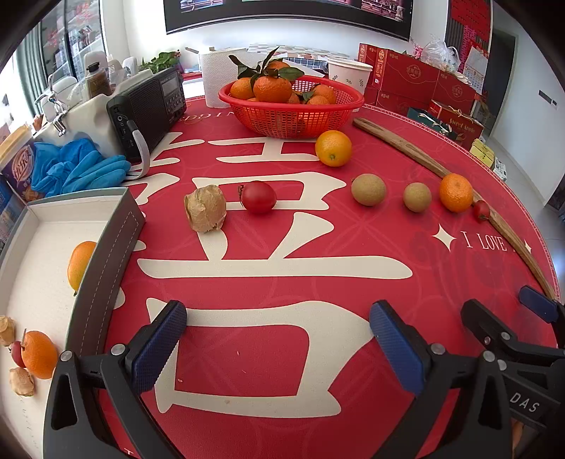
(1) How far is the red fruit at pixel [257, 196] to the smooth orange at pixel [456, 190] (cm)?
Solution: 17
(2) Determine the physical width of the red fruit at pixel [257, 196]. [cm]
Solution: 2
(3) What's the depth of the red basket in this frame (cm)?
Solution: 18
